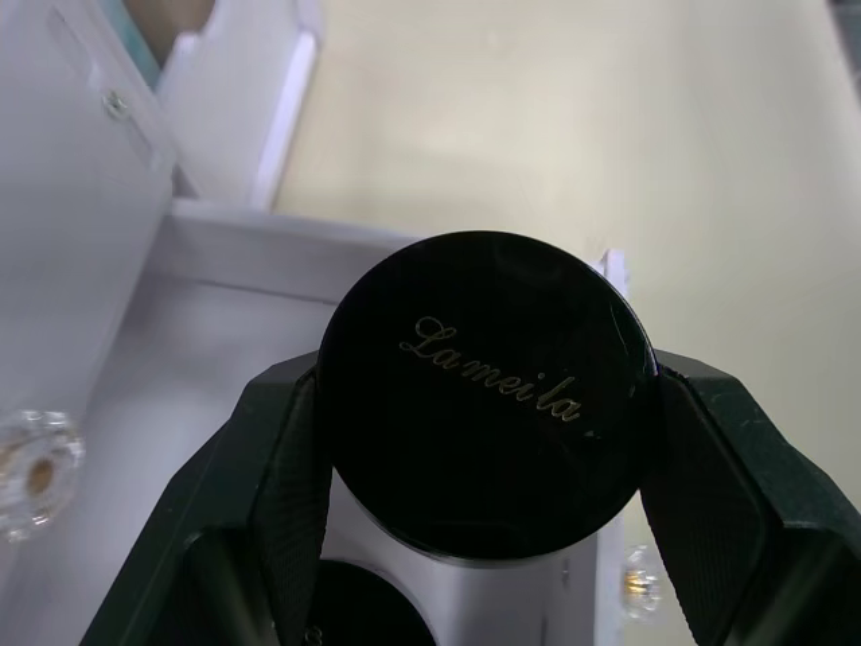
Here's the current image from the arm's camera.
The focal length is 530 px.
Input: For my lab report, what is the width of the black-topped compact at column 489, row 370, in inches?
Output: 2.0
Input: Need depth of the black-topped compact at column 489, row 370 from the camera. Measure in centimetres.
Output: 7.9
